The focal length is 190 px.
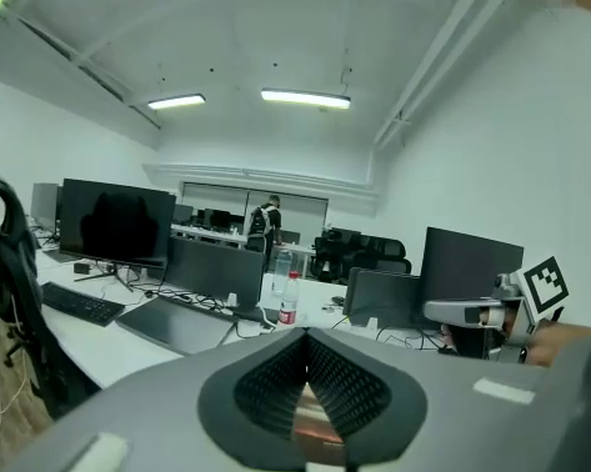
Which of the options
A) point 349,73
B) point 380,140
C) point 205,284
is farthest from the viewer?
point 380,140

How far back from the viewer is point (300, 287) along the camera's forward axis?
119.3 cm

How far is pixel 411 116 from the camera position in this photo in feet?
8.054

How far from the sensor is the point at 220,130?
3748 millimetres

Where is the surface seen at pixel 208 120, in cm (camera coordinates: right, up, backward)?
(-206.0, 269.4, -378.5)

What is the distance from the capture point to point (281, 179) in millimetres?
3502

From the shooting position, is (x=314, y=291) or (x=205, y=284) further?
(x=314, y=291)

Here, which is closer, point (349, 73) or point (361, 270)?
point (361, 270)

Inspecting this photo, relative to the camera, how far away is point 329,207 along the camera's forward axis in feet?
12.295

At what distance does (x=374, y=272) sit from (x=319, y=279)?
2334 millimetres

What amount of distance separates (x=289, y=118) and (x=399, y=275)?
3773 millimetres

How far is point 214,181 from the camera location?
13.329 ft

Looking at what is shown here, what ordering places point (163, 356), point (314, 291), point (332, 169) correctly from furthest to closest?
point (332, 169)
point (314, 291)
point (163, 356)

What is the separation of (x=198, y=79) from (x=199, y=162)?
5.247 ft

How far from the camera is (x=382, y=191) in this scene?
3.391m

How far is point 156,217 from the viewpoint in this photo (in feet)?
2.401

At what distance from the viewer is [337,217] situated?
3732mm

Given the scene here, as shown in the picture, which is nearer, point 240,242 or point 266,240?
point 266,240

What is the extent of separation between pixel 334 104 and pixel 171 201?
7.651 feet

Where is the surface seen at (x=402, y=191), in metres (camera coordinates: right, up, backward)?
(1.640, 0.682, -2.591)

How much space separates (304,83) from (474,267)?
3.209m

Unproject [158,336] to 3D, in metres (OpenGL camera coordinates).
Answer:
(-0.403, -0.294, -0.445)

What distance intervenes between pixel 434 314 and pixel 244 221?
401.6 cm
